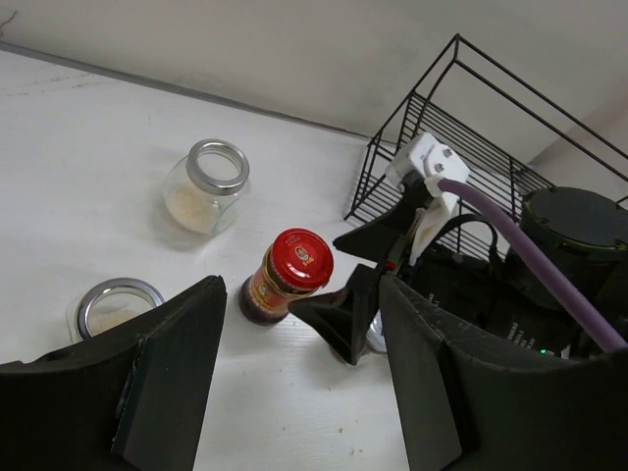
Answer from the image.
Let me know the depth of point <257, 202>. It's roughly 21.9in from the lens.
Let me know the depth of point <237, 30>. It's roughly 21.5in from the lens.
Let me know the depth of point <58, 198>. It's roughly 17.2in from the lens.
